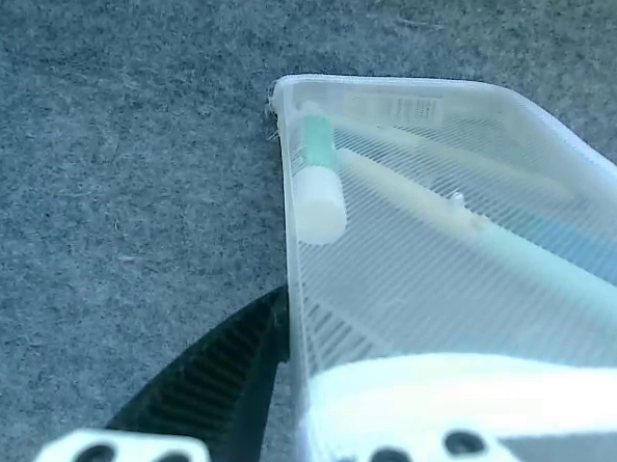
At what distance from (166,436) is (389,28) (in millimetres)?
245

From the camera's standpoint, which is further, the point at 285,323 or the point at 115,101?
the point at 115,101

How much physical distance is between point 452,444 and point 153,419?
51 millimetres

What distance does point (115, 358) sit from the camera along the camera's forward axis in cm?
28.8

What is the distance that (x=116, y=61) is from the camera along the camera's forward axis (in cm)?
25.9

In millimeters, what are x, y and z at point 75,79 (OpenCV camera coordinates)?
(-127, -83, 259)

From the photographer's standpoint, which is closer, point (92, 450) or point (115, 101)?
point (92, 450)

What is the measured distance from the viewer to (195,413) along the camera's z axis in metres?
0.088

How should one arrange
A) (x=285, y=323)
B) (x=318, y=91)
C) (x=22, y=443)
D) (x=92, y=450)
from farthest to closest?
(x=22, y=443)
(x=318, y=91)
(x=285, y=323)
(x=92, y=450)

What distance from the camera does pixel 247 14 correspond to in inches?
10.15

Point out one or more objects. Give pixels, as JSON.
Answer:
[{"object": "pale pen", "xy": [477, 234]}, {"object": "green-and-white stick", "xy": [316, 174]}]

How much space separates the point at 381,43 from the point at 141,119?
0.141 m

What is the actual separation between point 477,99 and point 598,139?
0.095 m

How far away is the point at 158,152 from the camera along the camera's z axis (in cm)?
26.9

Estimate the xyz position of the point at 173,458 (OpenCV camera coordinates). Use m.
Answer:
(-0.021, 0.035, 0.074)

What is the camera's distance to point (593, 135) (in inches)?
11.01

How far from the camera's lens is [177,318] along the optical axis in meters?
0.287

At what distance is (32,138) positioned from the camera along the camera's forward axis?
25.9cm
